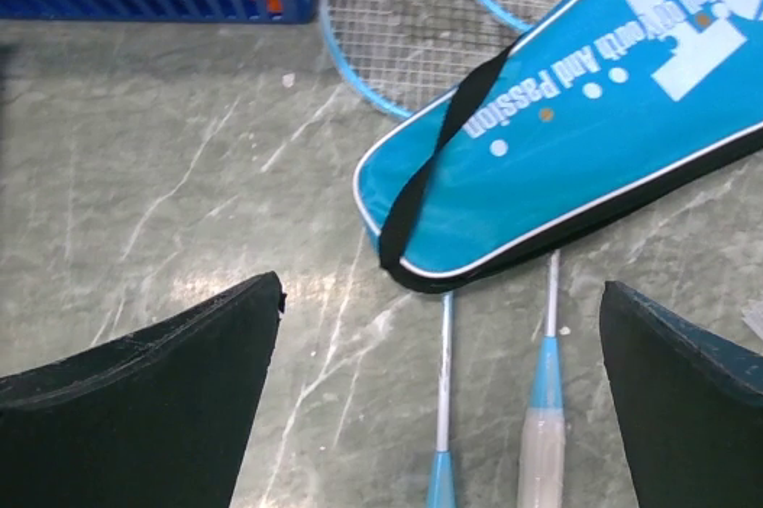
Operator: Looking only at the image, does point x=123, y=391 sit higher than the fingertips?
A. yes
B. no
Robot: B
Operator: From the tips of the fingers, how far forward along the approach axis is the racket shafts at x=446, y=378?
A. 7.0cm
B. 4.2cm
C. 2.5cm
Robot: A
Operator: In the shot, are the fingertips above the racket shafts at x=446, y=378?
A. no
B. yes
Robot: B
